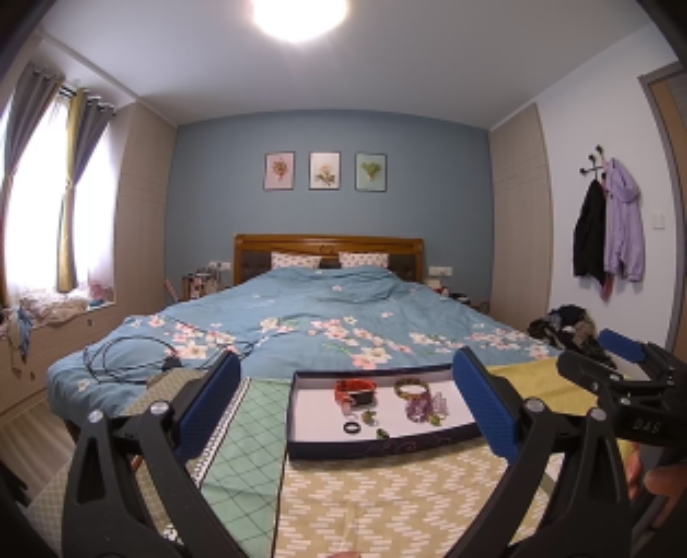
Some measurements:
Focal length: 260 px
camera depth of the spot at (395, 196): 2.52 metres
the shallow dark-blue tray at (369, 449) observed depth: 0.26 metres
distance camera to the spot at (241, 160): 2.43 metres
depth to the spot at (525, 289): 2.04 metres
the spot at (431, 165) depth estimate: 2.49 metres
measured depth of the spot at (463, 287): 2.63 metres
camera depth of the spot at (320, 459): 0.25 metres
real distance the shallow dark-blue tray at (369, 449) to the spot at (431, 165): 2.75 metres
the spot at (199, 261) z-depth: 2.51 metres
